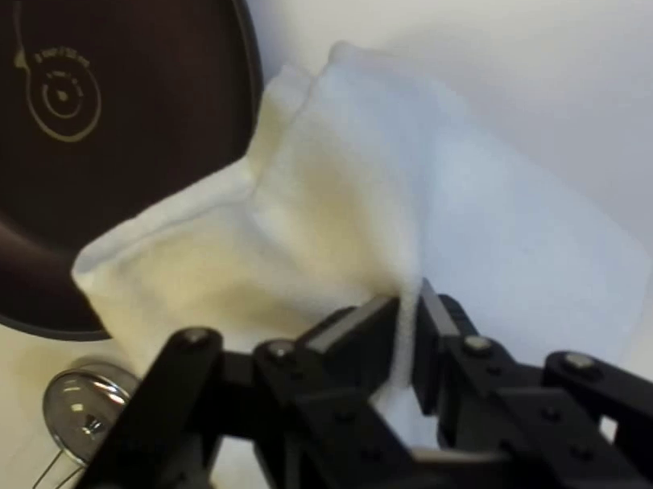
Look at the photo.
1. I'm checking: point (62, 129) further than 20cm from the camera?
Yes.
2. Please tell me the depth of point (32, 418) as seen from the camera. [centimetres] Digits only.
49.7
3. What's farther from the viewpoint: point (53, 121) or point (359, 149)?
point (53, 121)
